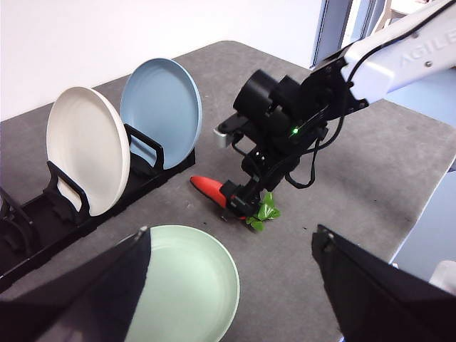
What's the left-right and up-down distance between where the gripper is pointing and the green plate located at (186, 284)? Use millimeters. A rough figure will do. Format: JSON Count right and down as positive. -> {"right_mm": -65, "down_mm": 232}
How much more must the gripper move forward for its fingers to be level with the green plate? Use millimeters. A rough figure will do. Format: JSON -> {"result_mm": 250}
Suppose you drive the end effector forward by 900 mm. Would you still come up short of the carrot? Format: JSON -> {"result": false}
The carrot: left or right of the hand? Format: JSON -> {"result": "left"}
